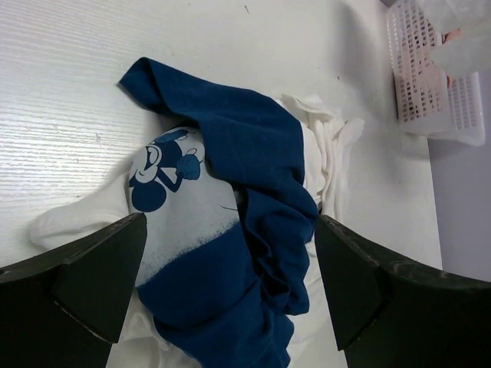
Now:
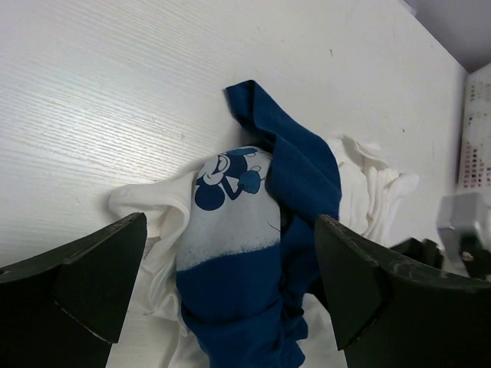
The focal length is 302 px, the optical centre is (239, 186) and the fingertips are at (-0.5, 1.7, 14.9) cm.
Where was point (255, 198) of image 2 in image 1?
[199, 183]
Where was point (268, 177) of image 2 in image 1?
[207, 157]
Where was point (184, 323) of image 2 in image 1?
[161, 337]
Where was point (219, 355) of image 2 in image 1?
[207, 358]
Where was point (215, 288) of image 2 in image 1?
[181, 294]
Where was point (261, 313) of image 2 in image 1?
[240, 301]
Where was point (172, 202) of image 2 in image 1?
[104, 218]
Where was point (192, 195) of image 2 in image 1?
[128, 200]
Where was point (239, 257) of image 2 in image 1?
[199, 251]
